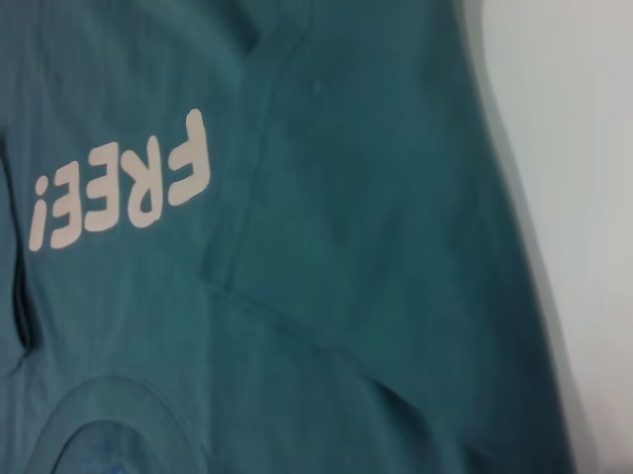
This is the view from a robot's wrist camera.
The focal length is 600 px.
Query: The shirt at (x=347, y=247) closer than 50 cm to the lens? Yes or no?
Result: Yes
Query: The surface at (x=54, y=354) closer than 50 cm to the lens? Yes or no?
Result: Yes
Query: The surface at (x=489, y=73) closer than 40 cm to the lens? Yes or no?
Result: Yes
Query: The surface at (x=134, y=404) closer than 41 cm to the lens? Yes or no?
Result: Yes
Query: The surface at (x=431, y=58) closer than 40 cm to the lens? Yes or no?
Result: Yes
